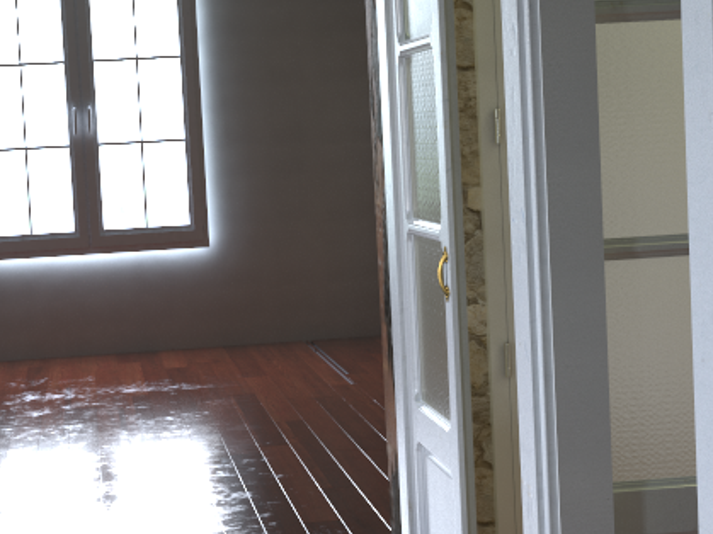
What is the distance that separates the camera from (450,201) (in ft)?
10.8

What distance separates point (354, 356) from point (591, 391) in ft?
22.2

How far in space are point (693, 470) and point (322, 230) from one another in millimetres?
7418

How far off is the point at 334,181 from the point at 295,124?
46 centimetres

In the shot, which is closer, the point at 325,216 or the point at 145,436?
the point at 145,436

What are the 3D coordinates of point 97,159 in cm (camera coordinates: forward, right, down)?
(979, -170, -71)

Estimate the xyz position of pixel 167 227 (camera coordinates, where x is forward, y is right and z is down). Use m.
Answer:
(9.91, -1.25, -0.27)

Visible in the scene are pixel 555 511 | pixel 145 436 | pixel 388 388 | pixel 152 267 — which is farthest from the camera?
pixel 152 267

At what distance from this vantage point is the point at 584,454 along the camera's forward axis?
2715 mm

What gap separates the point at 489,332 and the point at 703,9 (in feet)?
7.04

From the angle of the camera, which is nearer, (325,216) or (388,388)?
(388,388)

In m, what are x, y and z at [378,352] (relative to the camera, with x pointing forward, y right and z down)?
(9.55, 0.13, 0.54)

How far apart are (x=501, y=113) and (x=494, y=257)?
37 centimetres

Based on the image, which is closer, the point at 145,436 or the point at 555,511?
the point at 555,511

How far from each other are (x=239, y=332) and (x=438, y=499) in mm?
6618

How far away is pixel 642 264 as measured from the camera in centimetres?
282

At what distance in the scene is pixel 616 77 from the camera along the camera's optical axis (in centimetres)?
278

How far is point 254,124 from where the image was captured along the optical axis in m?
10.1

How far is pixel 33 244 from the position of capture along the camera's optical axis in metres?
9.75

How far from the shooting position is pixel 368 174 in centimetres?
1024

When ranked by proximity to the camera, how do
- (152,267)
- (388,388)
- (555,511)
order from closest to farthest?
(555,511), (388,388), (152,267)

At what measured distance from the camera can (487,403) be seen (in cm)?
401

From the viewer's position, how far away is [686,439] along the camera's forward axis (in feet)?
9.40
